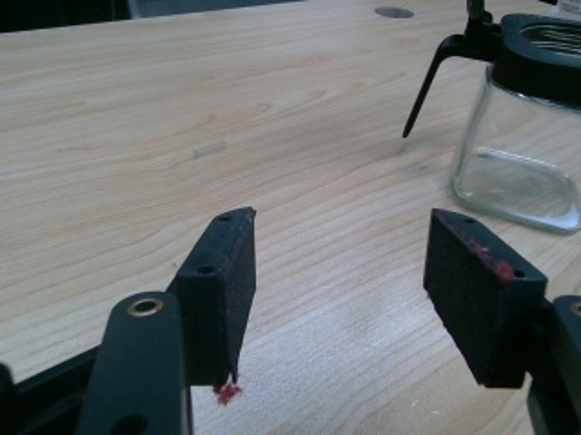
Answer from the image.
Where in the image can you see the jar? (x=556, y=118)
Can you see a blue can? no
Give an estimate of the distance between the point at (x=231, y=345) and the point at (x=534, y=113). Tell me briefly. The straight-line distance between the point at (x=231, y=345) and the point at (x=534, y=113) is 162 mm.
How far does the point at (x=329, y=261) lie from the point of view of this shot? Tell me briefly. In this image, the depth of the point at (x=329, y=261) is roughly 179 mm.
